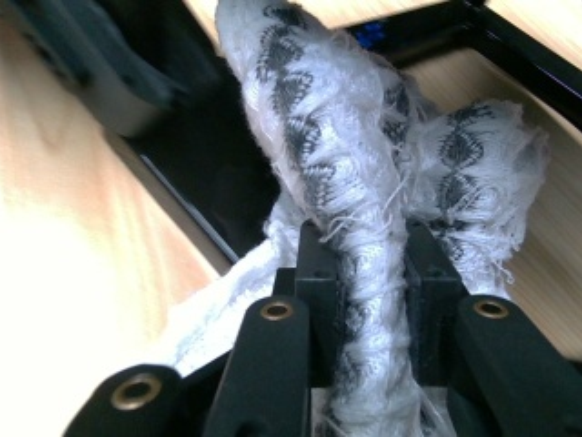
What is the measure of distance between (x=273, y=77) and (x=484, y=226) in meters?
0.063

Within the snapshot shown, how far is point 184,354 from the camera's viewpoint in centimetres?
8.5

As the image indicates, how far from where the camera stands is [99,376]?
100 mm

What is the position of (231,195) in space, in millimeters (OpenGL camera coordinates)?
(-16, 6, -110)

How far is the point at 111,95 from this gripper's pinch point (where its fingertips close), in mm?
78

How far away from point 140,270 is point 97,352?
0.080 ft

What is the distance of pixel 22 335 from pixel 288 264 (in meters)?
0.067

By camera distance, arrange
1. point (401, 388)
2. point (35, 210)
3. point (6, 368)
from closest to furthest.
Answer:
point (401, 388)
point (6, 368)
point (35, 210)

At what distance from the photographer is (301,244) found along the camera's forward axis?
0.087 metres

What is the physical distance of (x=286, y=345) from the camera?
0.202 feet

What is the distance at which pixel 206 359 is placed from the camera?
3.31 inches

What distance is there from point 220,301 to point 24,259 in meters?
0.061

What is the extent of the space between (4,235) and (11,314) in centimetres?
2.4

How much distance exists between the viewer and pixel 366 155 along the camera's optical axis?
84mm

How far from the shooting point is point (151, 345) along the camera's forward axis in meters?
0.093

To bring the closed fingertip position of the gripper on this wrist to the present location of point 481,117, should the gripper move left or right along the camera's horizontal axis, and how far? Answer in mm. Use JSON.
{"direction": "right", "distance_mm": 34}

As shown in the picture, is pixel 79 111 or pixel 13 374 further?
pixel 79 111

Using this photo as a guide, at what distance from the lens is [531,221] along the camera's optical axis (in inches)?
6.47

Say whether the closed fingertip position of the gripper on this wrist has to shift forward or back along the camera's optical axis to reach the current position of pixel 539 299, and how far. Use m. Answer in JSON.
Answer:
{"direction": "forward", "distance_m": 0.029}

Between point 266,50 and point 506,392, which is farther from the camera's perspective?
point 266,50

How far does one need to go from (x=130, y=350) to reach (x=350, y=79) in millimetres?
84

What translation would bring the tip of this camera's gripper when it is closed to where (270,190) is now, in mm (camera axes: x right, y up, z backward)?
(-25, 15, -5)

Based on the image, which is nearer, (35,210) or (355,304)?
(355,304)

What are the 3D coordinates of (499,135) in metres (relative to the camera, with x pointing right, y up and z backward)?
(0.057, 0.023, -0.103)

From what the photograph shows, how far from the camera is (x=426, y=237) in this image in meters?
0.088

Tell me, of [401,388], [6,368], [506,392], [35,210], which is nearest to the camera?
[506,392]

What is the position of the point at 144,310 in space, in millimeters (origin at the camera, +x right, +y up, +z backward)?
(-39, -25, -111)
